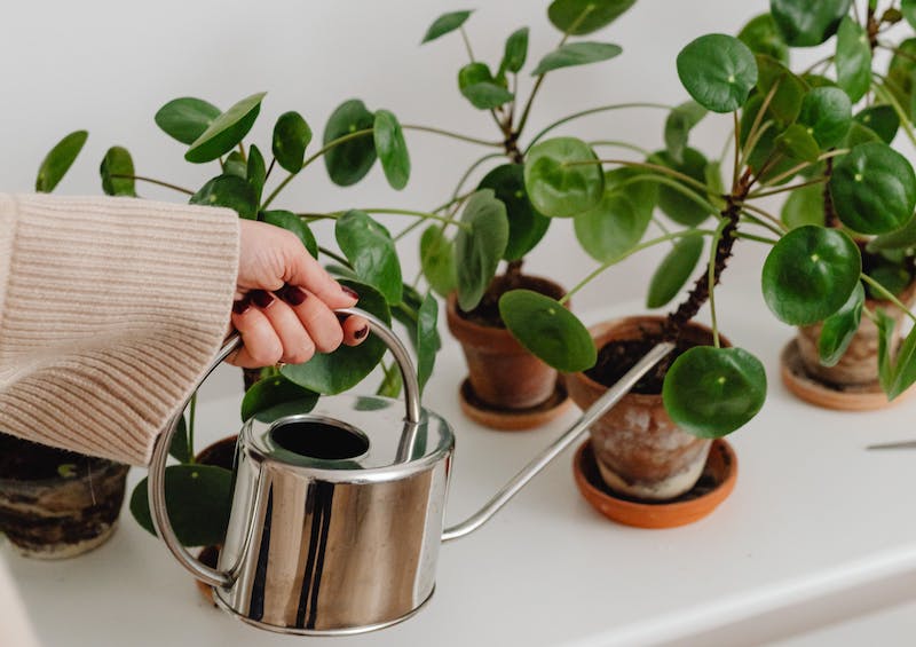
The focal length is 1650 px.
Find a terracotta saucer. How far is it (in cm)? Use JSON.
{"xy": [660, 510], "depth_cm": 109.6}
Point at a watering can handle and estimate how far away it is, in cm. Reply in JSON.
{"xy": [174, 423], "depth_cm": 88.4}
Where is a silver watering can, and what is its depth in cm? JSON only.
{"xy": [346, 505], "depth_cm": 87.8}
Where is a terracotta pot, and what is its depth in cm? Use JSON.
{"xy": [640, 426], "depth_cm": 107.9}
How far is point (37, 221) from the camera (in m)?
0.85
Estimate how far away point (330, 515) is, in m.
0.88
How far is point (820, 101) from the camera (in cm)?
101.5
